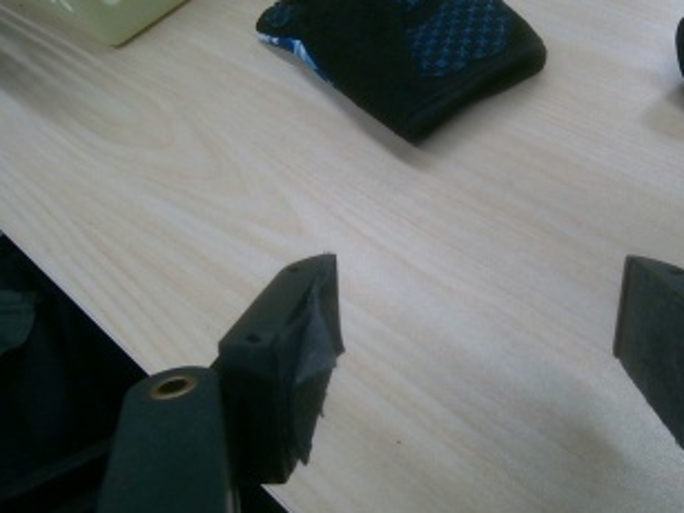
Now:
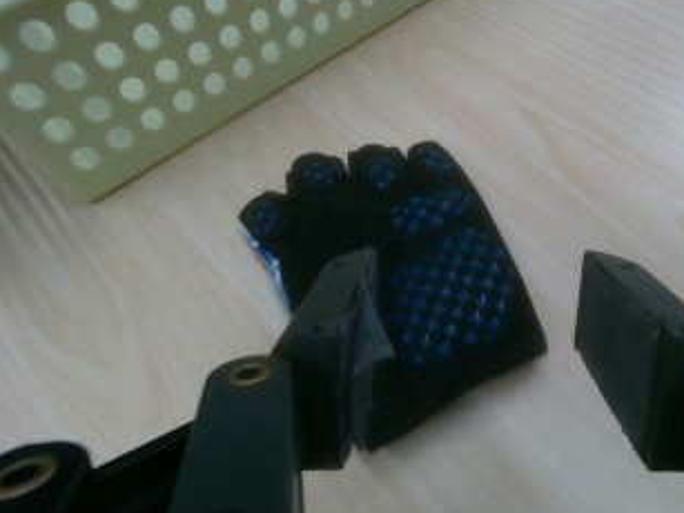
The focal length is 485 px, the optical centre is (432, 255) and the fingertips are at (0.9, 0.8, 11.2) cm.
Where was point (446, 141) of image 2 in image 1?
out of view
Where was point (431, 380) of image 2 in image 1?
[452, 85]
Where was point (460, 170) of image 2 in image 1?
out of view
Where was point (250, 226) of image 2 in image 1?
[269, 26]
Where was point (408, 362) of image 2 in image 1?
[430, 78]
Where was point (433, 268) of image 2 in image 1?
[437, 21]
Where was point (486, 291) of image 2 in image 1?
[486, 22]
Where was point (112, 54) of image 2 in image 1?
out of view
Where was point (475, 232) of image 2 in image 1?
out of view
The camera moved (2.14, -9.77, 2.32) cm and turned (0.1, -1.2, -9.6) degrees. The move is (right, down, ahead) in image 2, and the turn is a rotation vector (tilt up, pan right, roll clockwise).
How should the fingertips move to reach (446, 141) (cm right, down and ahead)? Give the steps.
Match in image 1: out of view, so can't triangulate
Depth: about 22.0 cm
Right of the camera = (x - centre x) * depth / focal length = (446 - 432) * 22.0 / 485 = 0.6 cm
Down from the camera = (y - centre y) * depth / focal length = (141 - 255) * 22.0 / 485 = -5.2 cm
From the fingertips = (right, down, depth) - fingertips = (0.6, -5.2, 22.0) - (0.9, 0.8, 11.2) = (-0.3, -6.0, 10.8) cm
Would closing now pinch that exact spot? no
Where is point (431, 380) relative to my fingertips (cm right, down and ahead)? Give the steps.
Match in image 1: (452, 85)
Lens distortion: small
Corrected for the turn = (452, 85) rotated by (-0.1, 1.2, 9.6) degrees = (490, 92)
Disparity in y = 92 - 380 = -288 px
Pixels from centre = 92 - 255 = -163 px
Depth = (focal length * move down - pixels from centre * move ahead) / disparity = (485 * (-9.77) - (-163) * 2.32) / (-288) = (-4738.45 - (-378.16)) / (-288) = -4360.29 / (-288) = 15.1 cm
Right of the camera = (x - centre x) * depth / focal length = (431 - 432) * 15.1 / 485 = 0.0 cm
Down from the camera = (y - centre y) * depth / focal length = (380 - 255) * 15.1 / 485 = 3.9 cm
From the fingertips = (right, down, depth) - fingertips = (0.0, 3.9, 15.1) - (0.9, 0.8, 11.2) = (-0.9, 3.1, 3.9) cm
Would closing now pinch that exact spot? no
